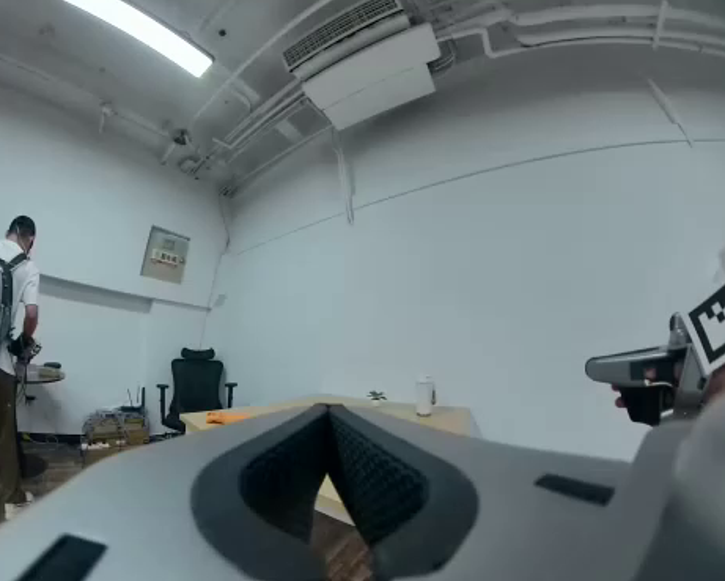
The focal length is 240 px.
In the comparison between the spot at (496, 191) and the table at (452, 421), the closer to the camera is the table at (452, 421).
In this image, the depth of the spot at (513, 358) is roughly 1.1 metres.
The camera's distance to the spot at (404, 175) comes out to 1.7 metres.
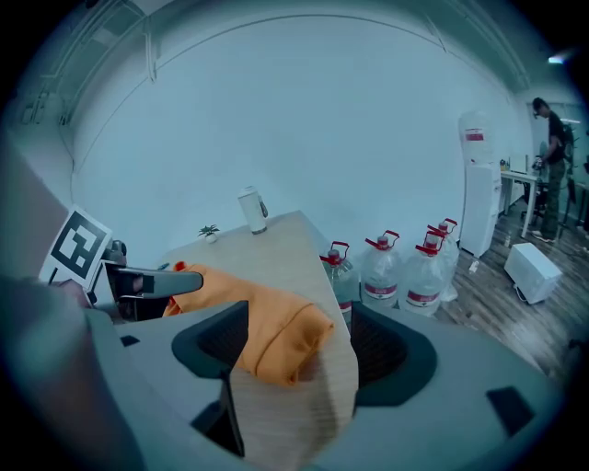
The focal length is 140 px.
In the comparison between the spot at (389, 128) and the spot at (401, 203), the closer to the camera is the spot at (389, 128).
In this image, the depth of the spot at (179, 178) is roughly 0.7 metres.
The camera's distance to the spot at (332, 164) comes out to 0.7 metres.
